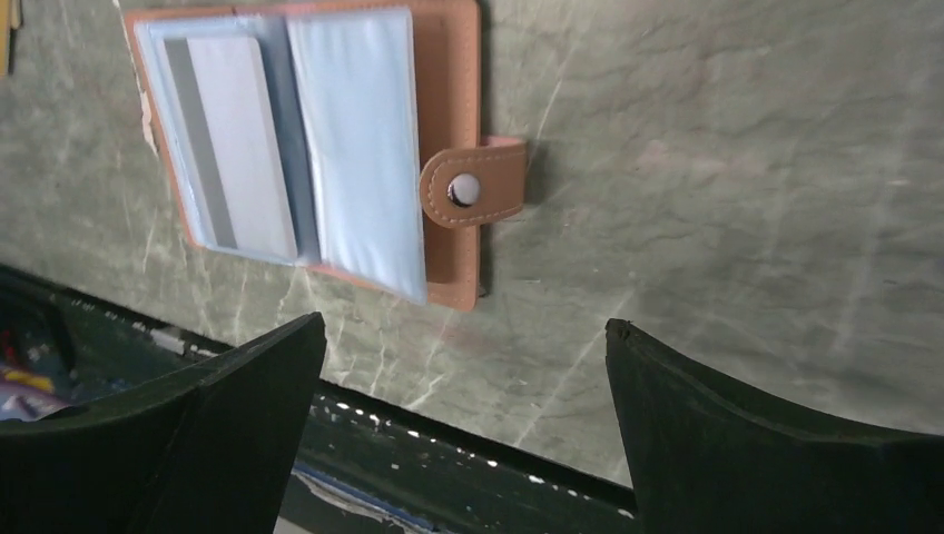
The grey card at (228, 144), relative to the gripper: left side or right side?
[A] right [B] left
B

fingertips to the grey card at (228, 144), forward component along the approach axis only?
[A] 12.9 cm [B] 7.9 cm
B

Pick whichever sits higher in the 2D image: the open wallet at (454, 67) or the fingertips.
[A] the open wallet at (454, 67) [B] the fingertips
A

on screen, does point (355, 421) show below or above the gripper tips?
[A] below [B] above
A

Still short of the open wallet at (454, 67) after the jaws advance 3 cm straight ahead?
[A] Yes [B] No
A

